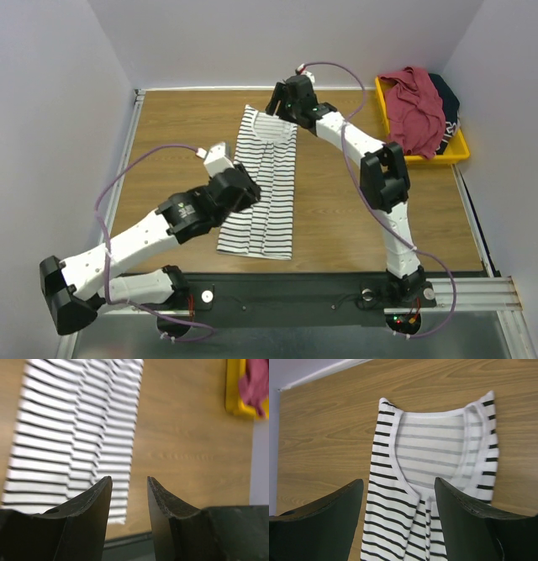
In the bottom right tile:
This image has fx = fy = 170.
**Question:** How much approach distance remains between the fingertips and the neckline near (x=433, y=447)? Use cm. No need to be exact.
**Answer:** 9 cm

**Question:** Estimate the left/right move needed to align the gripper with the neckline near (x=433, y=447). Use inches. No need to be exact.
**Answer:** 2 in right

